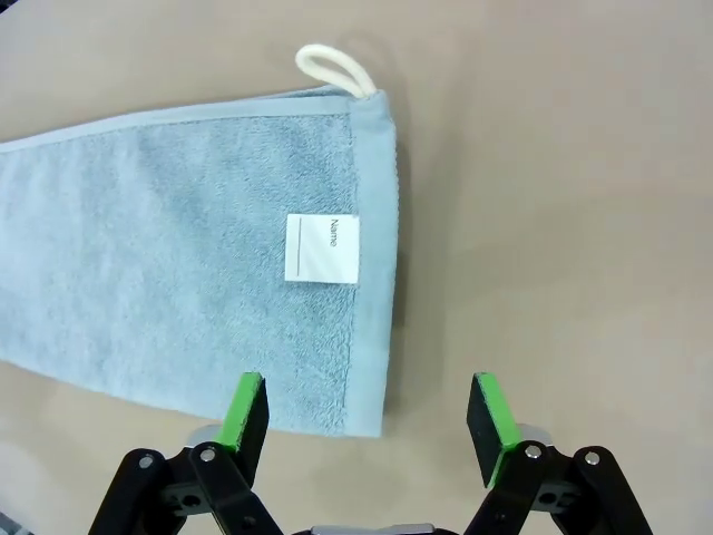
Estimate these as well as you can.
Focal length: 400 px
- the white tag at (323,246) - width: 3.5 cm.
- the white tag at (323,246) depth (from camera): 18.7 cm.
